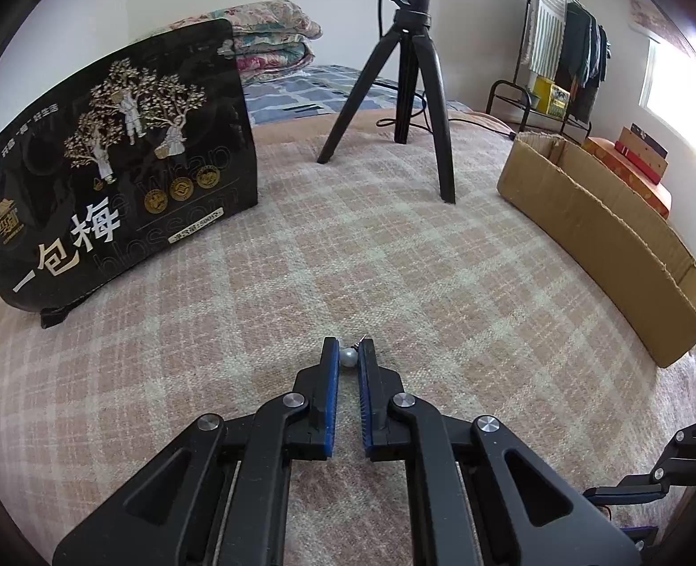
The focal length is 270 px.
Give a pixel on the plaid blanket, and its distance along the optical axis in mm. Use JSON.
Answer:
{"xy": [345, 263], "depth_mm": 166}

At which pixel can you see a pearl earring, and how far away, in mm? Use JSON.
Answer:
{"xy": [348, 357], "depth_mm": 122}

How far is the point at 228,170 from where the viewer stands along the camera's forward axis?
16.3cm

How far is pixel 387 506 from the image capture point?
0.271 feet

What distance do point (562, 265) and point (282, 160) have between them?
278 millimetres

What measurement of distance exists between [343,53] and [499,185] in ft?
4.780

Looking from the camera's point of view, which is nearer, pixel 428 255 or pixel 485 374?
pixel 485 374

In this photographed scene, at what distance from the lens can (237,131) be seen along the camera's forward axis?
15.1 cm

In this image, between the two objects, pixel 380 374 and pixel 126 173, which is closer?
pixel 380 374

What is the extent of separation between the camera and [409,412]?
7.3cm

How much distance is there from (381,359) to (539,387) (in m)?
0.091

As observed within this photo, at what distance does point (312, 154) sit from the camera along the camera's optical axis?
0.265 m

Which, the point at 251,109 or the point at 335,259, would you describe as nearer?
the point at 335,259

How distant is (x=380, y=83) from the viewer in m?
0.720

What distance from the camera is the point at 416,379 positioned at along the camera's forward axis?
12.0 cm

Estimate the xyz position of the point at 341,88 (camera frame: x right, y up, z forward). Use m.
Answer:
(-0.016, 0.518, 0.602)

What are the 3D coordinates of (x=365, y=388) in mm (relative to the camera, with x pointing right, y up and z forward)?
(6, -36, 89)

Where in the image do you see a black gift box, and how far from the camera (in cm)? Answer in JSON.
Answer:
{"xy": [123, 174], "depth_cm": 11.7}

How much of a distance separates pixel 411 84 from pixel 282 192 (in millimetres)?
176

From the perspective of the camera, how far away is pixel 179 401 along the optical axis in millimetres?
104

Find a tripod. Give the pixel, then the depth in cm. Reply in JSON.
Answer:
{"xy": [407, 92], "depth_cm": 23.4}
